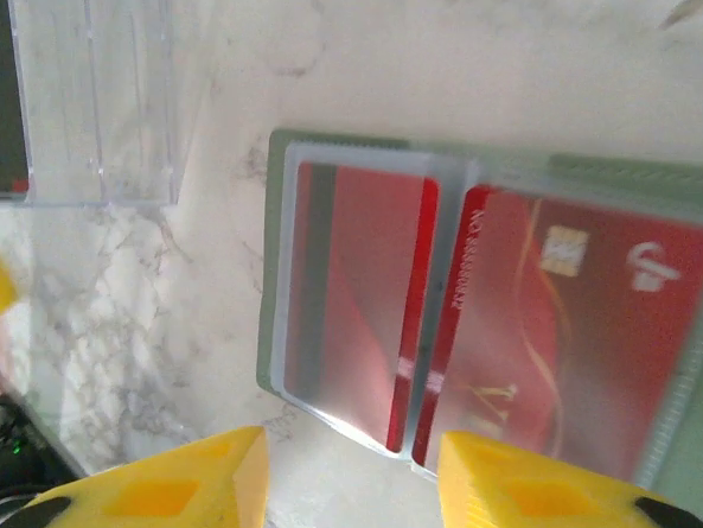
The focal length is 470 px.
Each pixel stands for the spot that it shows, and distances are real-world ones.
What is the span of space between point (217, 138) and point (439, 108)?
10.6cm

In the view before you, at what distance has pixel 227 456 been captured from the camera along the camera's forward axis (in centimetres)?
7.6

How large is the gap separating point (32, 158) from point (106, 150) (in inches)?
1.55

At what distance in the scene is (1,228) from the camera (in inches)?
16.15

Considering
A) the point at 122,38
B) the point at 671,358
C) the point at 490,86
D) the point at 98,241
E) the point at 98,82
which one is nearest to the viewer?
the point at 671,358

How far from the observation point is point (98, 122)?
263mm

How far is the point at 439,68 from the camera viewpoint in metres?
0.133

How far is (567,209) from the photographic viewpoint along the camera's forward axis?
0.108 meters

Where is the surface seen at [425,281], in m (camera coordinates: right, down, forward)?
(0.021, 0.005, 0.132)

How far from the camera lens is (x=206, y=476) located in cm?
7.0

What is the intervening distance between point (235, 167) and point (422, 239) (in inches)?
3.94

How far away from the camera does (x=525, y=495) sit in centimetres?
7.0

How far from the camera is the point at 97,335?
30.9 cm

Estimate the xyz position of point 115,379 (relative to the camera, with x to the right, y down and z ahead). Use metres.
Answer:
(-0.154, 0.075, 0.300)

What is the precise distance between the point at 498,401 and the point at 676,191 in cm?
6.5

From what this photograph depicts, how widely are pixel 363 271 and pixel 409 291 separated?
0.057ft

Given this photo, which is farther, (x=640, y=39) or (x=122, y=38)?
(x=122, y=38)

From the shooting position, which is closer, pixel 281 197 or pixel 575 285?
pixel 575 285

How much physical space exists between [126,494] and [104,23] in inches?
10.38

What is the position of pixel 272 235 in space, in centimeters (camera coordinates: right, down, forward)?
(-3.2, -1.1, 18.7)

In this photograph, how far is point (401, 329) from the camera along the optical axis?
0.456 ft

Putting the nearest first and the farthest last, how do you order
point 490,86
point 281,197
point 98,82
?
point 490,86 → point 281,197 → point 98,82

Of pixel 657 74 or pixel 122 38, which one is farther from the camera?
pixel 122 38
